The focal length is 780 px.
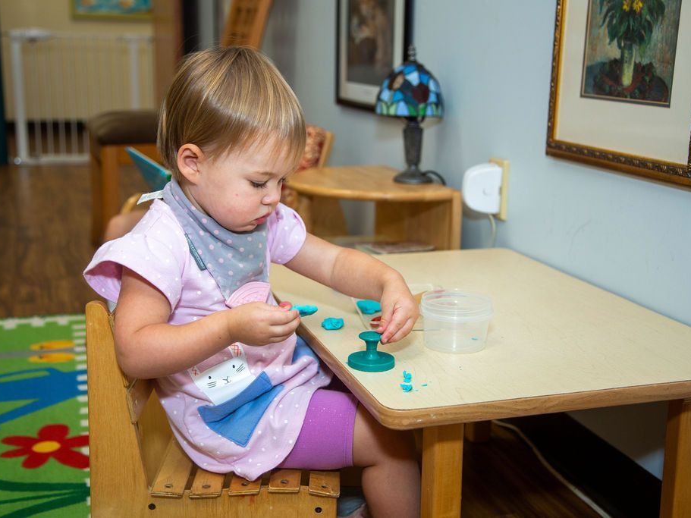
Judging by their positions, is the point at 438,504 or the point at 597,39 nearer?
the point at 438,504

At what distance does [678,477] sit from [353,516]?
48 cm

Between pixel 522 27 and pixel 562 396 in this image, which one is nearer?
pixel 562 396

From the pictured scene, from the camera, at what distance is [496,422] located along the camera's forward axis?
1924 mm

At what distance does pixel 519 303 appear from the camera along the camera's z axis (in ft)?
4.31

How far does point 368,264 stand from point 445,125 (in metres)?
0.92

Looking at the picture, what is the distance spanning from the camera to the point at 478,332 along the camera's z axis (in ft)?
3.60

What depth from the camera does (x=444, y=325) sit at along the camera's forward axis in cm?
110

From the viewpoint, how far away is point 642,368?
3.36ft

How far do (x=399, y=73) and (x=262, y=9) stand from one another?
1608 millimetres

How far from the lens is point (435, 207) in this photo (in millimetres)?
1983

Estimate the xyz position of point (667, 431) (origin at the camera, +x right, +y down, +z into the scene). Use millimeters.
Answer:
(465, 250, 1140)

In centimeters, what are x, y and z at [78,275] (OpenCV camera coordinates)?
(-110, 7, 321)

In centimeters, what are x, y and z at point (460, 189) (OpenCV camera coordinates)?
(30, -18, 206)

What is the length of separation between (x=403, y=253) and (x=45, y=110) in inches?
274

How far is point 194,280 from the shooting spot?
3.67 ft

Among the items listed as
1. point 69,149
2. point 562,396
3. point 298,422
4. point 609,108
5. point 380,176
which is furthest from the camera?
point 69,149

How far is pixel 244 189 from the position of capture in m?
1.09

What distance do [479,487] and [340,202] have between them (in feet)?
5.26

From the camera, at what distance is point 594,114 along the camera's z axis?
149cm

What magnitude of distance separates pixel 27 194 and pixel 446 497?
4599 mm

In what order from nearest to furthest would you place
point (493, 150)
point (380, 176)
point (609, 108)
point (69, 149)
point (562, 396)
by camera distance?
point (562, 396)
point (609, 108)
point (493, 150)
point (380, 176)
point (69, 149)

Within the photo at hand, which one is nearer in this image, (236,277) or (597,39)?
(236,277)
